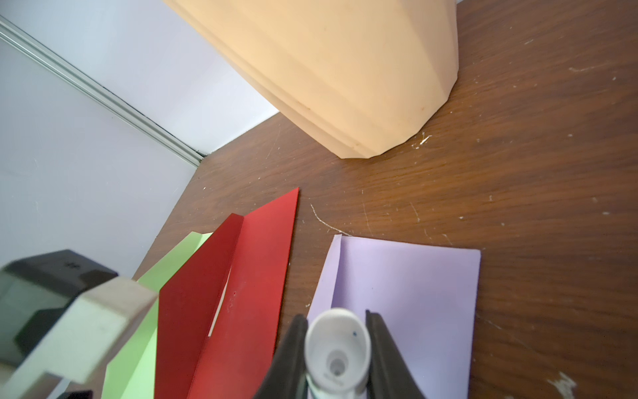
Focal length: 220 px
Estimate the distance that separates the surface at (552,67) and the surface at (169,241). In cm, please. Tell me briefly.
Answer:
Best guess: 69.5 centimetres.
Estimate the distance that separates the surface at (411,302) and the surface at (249,46). In cm, please. Tell me briefly.
Answer:
Best guess: 18.6 centimetres.
Estimate the distance that separates the surface at (244,194) and the surface at (194,80). In cm, please. Tell me briefly.
Answer:
Best guess: 31.1 centimetres.
8 centimetres — is the surface at (414,345) closer than that to the camera?
Answer:
no
Do you think the surface at (552,67) or the surface at (249,46) is closer to the camera? Tell me briefly.
Answer:
That's the surface at (249,46).
